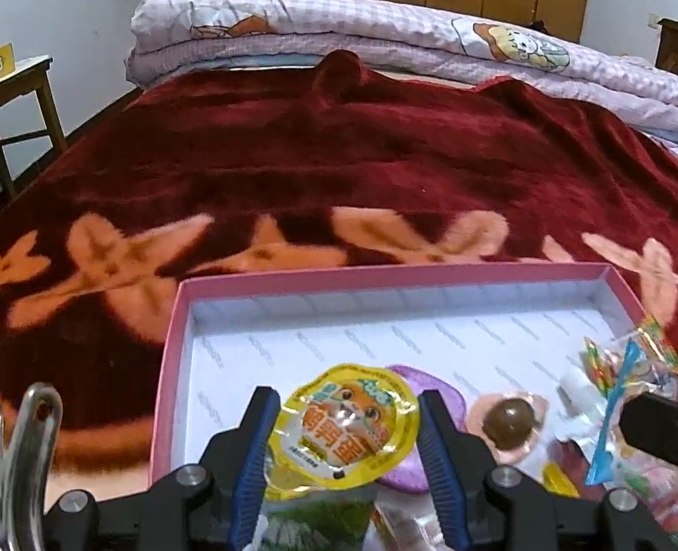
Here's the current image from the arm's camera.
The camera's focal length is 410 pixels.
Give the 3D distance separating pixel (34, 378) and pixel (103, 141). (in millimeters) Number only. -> 414
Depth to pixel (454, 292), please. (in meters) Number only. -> 0.232
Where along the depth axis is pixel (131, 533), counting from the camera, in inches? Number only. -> 2.3
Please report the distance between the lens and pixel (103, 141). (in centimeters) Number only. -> 47.5
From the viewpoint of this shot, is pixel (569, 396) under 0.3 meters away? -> Yes.
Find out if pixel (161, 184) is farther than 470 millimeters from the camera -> No.
